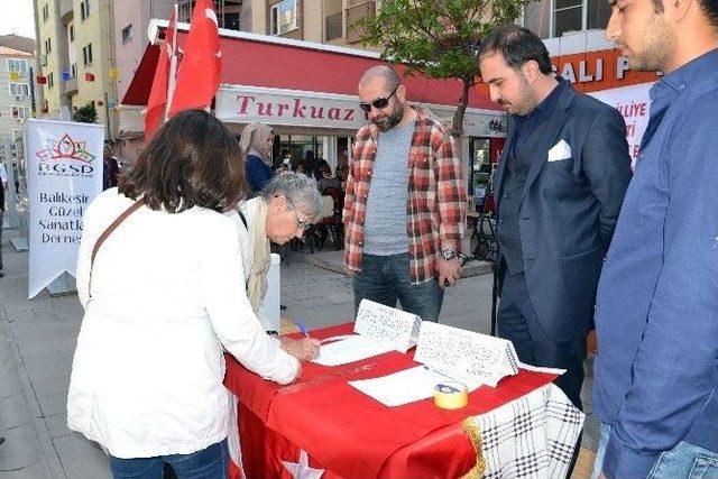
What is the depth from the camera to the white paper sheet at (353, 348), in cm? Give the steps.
Edge pixels: (312, 362), (387, 341)
Actual span parallel to the image plane ≈ 28.6 cm
Span in the image = √((387 - 312)² + (362 - 341)²) = 78 px
Focal length ≈ 580 px
Depth = focal length × actual span / span in the image = 580 × 28.6 / 78 = 212.7 cm
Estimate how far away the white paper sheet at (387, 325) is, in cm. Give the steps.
Edge pixels: (356, 316), (418, 337)
Actual span parallel to the image plane ≈ 24.9 cm
Span in the image = √((418 - 356)² + (337 - 316)²) = 65 px
Depth = focal length × actual span / span in the image = 580 × 24.9 / 65 = 222.2 cm
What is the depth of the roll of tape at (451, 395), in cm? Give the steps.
Edge pixels: (433, 395), (468, 395)
Actual span parallel to the image plane ≈ 9.7 cm
Span in the image = 468 - 433 = 35 px
Depth = focal length × actual span / span in the image = 580 × 9.7 / 35 = 160.7 cm
